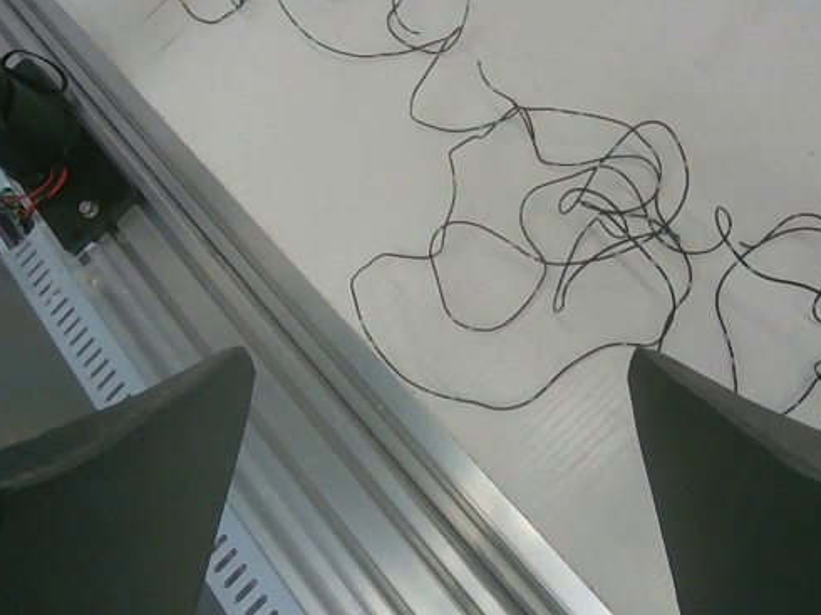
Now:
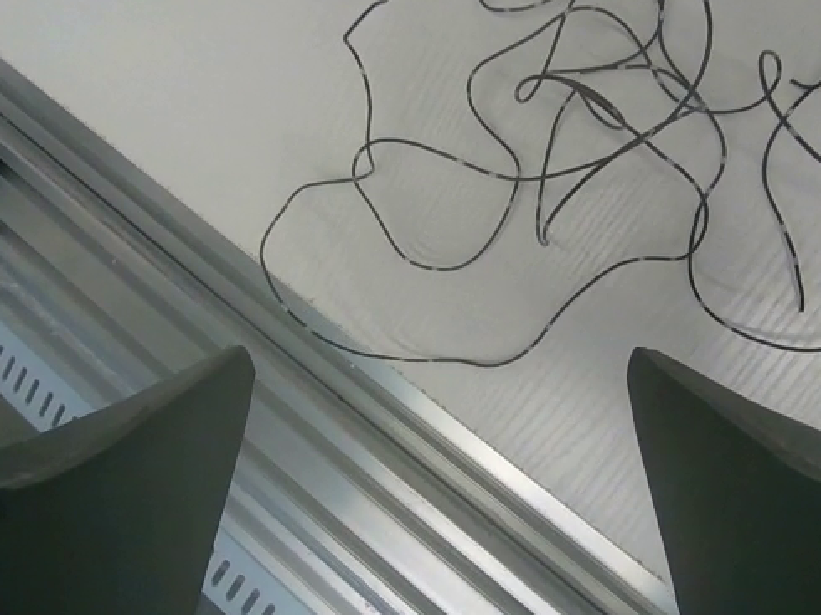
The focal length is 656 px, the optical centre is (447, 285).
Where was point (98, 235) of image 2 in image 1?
[207, 265]
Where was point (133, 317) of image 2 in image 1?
[216, 331]
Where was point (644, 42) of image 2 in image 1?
[644, 200]
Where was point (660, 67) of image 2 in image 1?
[653, 219]
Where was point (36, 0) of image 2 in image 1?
[214, 98]
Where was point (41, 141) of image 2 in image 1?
[183, 191]
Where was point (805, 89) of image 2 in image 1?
[747, 248]
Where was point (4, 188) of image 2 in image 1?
[141, 220]
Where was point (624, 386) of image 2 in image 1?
[599, 438]
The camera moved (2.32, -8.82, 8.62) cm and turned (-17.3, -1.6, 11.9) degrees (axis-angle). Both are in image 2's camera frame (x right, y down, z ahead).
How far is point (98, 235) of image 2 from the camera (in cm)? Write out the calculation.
Same point in image 1: (207, 265)
Lens distortion: small
Without the rotation = (207, 265) rotated by (17.3, 1.6, -11.9) degrees = (197, 113)
Disparity in y = 113 - 235 = -122 px
Pixels from centre = 113 - 285 = -172 px
Depth = (focal length * move down - pixels from centre * move ahead) / disparity = (656 * (-8.82) - (-172) * 8.62) / (-122) = (-5785.92 - (-1482.64)) / (-122) = -4303.28 / (-122) = 35.3 cm
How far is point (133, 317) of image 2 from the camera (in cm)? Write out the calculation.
Same point in image 1: (216, 331)
Lens distortion: small
Without the rotation = (216, 331) rotated by (17.3, 1.6, -11.9) degrees = (227, 178)
Disparity in y = 178 - 317 = -139 px
Pixels from centre = 178 - 285 = -107 px
Depth = (focal length * move down - pixels from centre * move ahead) / disparity = (656 * (-8.82) - (-107) * 8.62) / (-139) = (-5785.92 - (-922.34)) / (-139) = -4863.58 / (-139) = 35.0 cm
